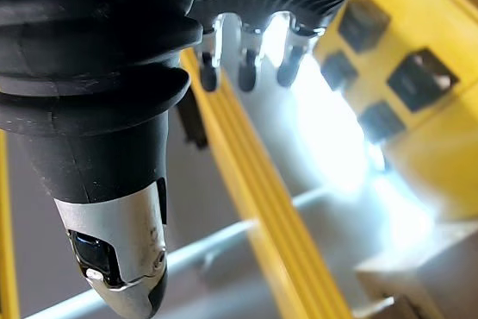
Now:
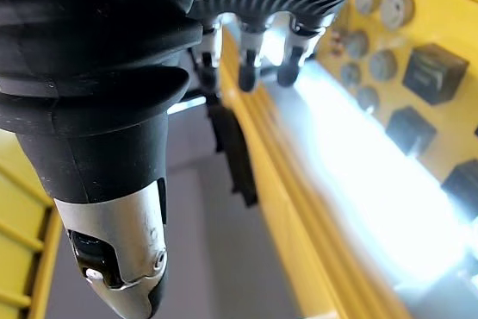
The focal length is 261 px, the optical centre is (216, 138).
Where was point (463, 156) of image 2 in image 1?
[376, 97]
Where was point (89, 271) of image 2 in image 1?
on the gripper
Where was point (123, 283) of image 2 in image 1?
on the gripper
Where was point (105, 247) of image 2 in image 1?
on the gripper
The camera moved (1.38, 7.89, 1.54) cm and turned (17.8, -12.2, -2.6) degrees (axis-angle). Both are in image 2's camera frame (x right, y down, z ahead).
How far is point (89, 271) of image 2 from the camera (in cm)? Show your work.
Match in image 1: it moves with the camera, so can't triangulate
Depth ≈ 7.1 cm
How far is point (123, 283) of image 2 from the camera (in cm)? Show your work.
Match in image 1: it moves with the camera, so can't triangulate
Depth ≈ 7.4 cm
